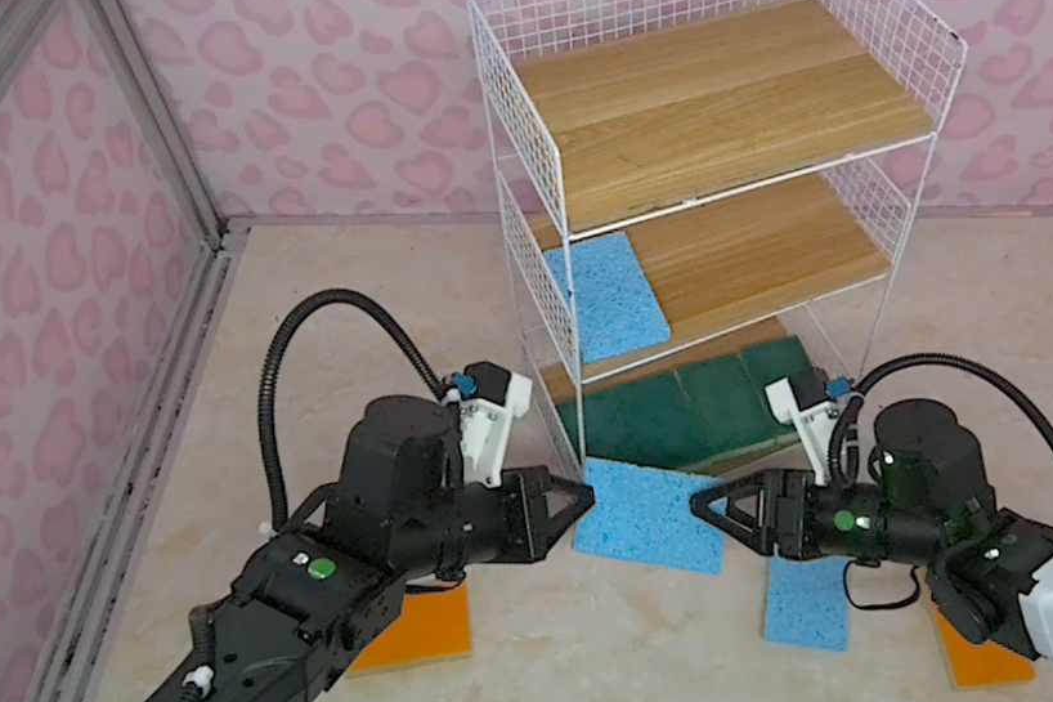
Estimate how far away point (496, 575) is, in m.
0.94
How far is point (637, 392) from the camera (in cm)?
103.2
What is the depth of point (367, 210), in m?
1.26
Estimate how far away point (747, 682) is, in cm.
86.8
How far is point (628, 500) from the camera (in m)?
0.78
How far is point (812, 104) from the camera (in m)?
0.73
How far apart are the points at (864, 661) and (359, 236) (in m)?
0.77
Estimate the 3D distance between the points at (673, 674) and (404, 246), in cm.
61.4
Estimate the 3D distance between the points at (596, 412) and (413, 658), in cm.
29.9
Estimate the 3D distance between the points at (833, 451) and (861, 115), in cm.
25.3
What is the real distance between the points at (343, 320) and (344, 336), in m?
0.03
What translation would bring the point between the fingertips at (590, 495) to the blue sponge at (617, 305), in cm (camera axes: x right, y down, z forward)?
2.2, -15.2, 3.0
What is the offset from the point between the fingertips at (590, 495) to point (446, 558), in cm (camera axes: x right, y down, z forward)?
-9.4, 1.9, -11.8
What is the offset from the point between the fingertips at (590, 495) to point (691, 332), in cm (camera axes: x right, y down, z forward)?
8.4, -12.9, 2.9
